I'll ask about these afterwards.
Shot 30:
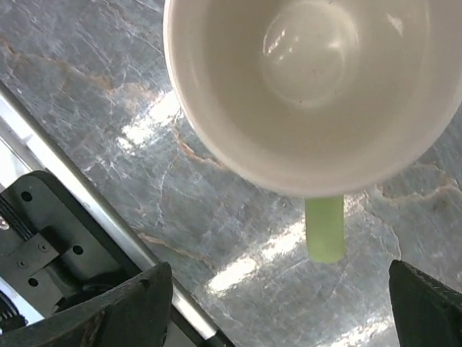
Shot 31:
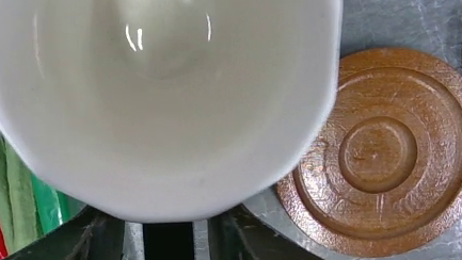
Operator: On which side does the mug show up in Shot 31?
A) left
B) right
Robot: A) left
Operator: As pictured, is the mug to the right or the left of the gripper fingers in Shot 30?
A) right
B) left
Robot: A) right
